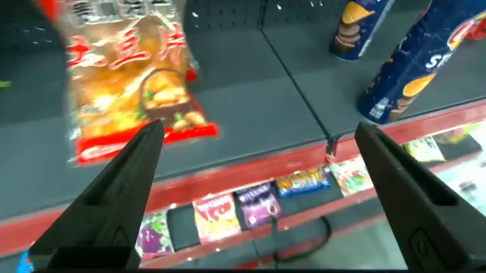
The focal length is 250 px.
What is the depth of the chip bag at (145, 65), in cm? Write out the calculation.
Real size ≈ 15.3 cm
Edge pixels: (68, 83), (192, 55)
Size in pixels = √((192 − 68)² + (83 − 55)²) = 127 px
Distance = focal length × real size / size in pixels = 250 × 15.3 / 127 = 30.1 cm
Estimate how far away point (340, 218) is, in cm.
114.3
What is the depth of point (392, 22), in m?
0.584
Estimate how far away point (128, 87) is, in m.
0.299
